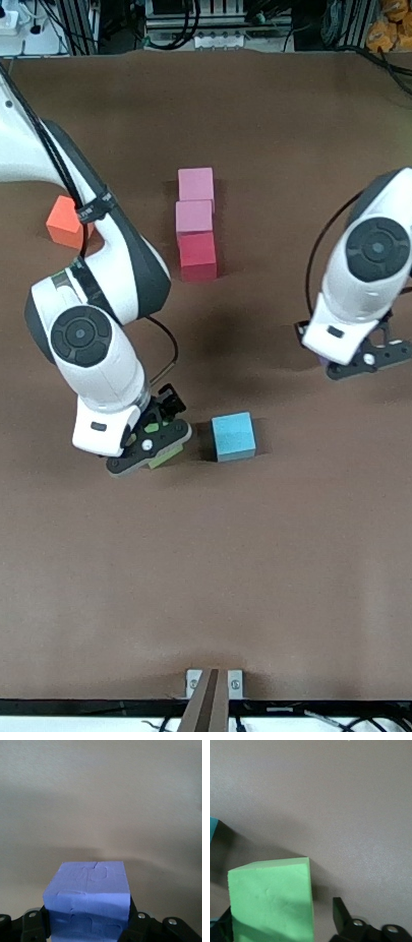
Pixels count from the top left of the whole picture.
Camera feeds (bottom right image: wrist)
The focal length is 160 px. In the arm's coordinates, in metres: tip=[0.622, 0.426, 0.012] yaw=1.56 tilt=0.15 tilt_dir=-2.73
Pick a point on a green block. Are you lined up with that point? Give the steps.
Green block: pixel (271, 901)
Spot straight below the gripper: (289, 900)
Offset right in the image ≈ -0.006 m
Offset up in the image ≈ 0.017 m
Image right, in the arm's axes = (cos(yaw), sin(yaw)) = (cos(1.56), sin(1.56)) = (0.011, 1.000)
Image up, in the arm's axes = (-sin(yaw), cos(yaw)) = (-1.000, 0.011)
Move = offset right · image right + offset up · image up = -0.006 · (0.011, 1.000) + 0.017 · (-1.000, 0.011) = (-0.017, -0.006) m
New position = tip + move = (0.622, 0.426) + (-0.017, -0.006) = (0.605, 0.420) m
Distance to move = √((-0.017)² + (-0.006)²) = 0.018 m
Lined up (within 0.02 m)? 0.018 < 0.02, so yes
